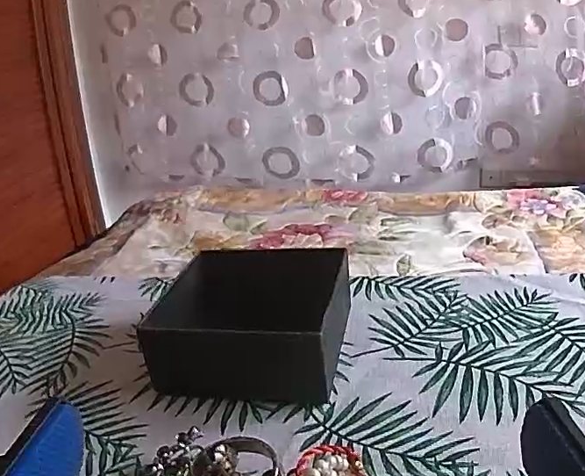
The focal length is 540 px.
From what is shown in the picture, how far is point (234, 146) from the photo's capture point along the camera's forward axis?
2.317m

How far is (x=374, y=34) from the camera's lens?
203.1 centimetres

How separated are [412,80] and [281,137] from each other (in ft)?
1.956

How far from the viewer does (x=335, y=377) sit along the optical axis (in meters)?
0.366

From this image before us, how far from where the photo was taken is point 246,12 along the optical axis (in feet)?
6.831

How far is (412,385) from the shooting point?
0.348 m

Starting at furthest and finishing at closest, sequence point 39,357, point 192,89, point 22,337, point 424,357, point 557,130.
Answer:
point 192,89
point 557,130
point 22,337
point 39,357
point 424,357

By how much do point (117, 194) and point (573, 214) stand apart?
6.545ft

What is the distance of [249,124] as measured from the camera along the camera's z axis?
7.438 feet

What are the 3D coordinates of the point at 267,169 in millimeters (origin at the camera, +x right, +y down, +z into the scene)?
(-110, -298, 2327)

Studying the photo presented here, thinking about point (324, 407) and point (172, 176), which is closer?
point (324, 407)

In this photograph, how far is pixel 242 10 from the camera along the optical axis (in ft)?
6.831

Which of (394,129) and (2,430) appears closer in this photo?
(2,430)

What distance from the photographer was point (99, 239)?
1.413m

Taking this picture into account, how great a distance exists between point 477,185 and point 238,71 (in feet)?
3.636

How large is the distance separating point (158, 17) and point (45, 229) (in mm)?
1226

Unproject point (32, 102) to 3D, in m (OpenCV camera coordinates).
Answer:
(-0.686, -0.360, 1.277)

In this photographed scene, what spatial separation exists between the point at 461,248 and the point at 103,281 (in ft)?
2.835

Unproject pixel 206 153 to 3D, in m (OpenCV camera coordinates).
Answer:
(-0.379, -0.374, 2.351)

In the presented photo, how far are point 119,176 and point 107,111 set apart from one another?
1.035 feet

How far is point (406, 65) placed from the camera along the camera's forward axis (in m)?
2.055

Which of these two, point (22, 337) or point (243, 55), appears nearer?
point (22, 337)

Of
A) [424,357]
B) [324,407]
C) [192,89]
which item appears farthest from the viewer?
[192,89]
